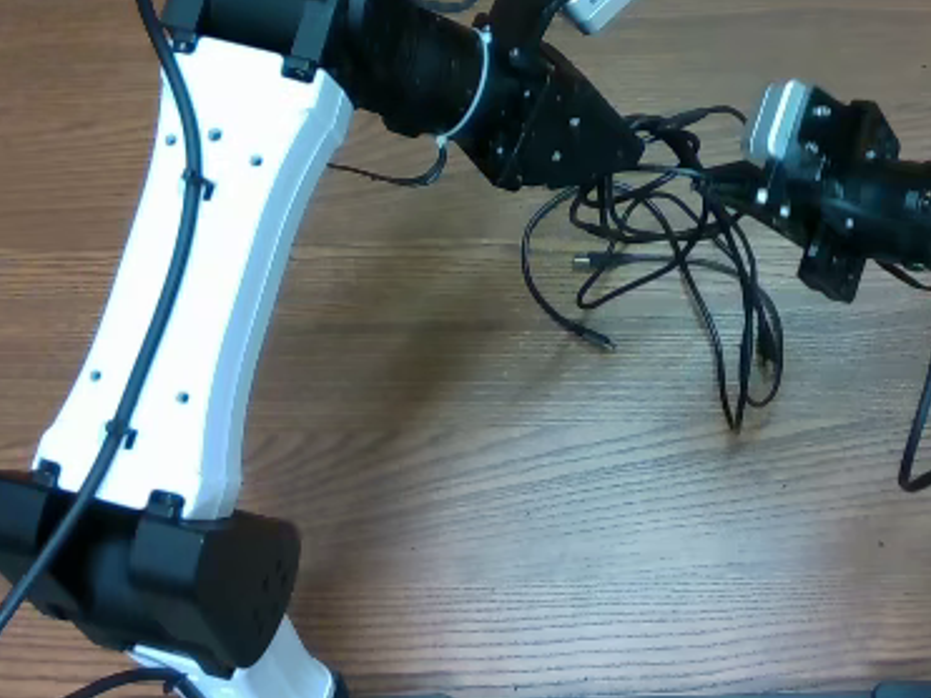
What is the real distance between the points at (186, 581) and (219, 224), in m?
0.129
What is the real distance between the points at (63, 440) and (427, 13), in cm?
26.4
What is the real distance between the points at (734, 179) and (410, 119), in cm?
20.5
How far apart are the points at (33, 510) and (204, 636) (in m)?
0.079
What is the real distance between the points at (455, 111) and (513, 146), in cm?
3.3
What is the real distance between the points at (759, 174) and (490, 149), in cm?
16.3
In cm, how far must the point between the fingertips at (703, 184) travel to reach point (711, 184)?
1.5
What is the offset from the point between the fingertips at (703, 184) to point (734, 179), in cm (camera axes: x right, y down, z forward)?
1.6, -0.1, -2.2
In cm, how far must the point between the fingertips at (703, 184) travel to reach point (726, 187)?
2.8
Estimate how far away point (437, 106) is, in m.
0.554
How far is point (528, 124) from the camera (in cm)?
55.2
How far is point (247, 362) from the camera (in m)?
0.454
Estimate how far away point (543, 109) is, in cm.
55.2
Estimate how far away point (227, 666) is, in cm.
46.7
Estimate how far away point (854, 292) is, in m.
0.660
